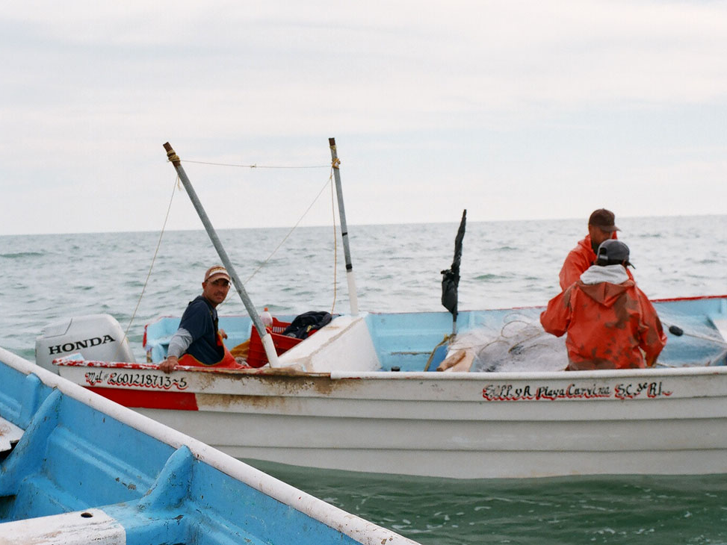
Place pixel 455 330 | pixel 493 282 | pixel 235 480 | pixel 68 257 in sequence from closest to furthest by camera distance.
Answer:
pixel 235 480
pixel 455 330
pixel 493 282
pixel 68 257

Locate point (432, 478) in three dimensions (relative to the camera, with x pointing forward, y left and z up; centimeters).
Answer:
(583, -54, -160)

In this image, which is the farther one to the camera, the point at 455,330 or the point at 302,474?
the point at 455,330

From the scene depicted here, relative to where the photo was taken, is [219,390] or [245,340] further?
[245,340]

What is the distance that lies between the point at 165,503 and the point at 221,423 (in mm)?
3256

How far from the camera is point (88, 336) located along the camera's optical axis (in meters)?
7.00

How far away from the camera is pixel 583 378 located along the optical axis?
5.27 meters

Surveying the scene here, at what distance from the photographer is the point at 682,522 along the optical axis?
5.18m

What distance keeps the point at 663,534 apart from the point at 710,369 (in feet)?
3.87

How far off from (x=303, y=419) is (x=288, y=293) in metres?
15.1

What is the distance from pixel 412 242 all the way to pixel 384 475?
44.7 metres

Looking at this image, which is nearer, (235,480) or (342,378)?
(235,480)

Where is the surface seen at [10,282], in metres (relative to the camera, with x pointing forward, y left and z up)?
(27.28, 12.73, -0.36)

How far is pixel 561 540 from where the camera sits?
199 inches

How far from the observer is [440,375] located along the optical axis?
5.44 m

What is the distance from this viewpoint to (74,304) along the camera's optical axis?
20.2m

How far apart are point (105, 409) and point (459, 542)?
2.77 m

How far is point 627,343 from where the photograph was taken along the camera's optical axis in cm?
537

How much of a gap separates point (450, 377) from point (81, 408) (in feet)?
8.83

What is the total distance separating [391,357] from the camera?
306 inches

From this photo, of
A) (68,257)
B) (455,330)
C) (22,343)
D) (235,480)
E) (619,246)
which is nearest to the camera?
(235,480)

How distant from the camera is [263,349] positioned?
23.2 ft

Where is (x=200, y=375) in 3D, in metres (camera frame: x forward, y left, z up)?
(5.90, 1.28, -0.81)
